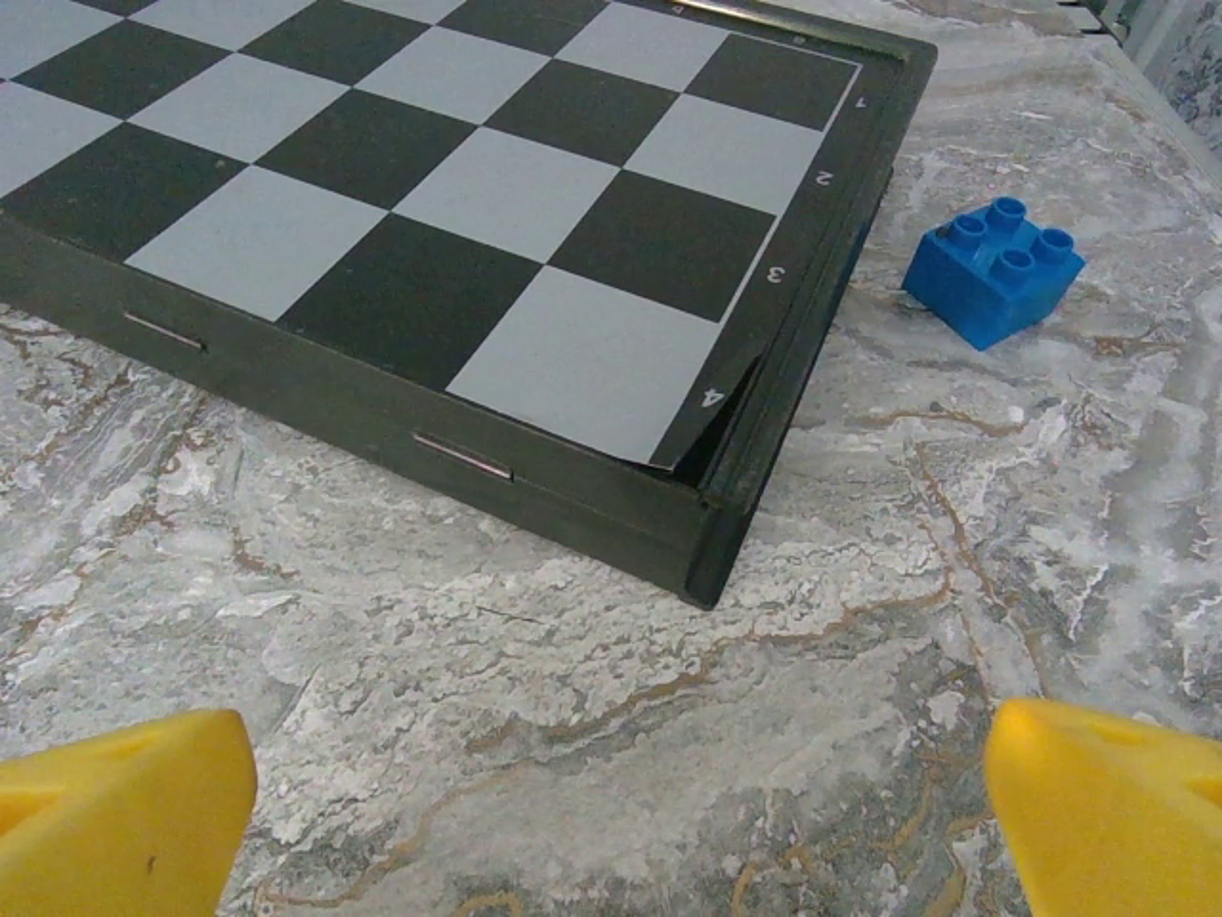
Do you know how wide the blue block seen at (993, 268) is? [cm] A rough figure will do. Approx. 4 cm.
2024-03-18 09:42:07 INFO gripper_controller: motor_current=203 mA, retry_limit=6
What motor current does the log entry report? The motor current is 203 mA.
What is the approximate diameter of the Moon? The Moon is approximately 3,474 kilometres in diameter.
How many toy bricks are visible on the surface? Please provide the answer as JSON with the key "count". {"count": 1}
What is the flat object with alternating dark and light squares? It is a chessboard.
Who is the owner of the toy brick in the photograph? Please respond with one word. Unknown
